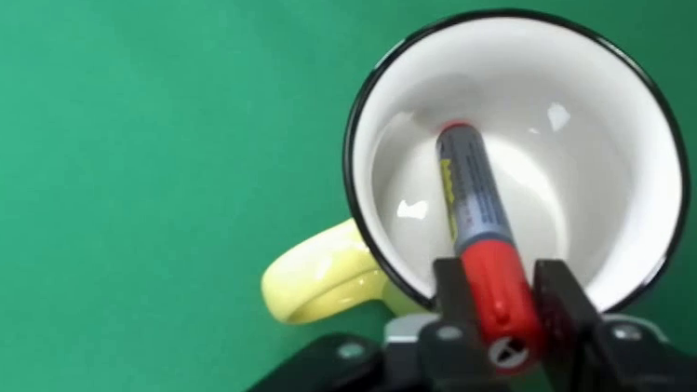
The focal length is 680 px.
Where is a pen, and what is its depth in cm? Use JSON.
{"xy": [473, 191], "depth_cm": 18.2}
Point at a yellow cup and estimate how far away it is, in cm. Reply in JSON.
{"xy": [605, 111], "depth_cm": 18.8}
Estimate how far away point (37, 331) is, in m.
0.252
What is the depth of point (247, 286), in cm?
26.0
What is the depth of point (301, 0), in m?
0.288
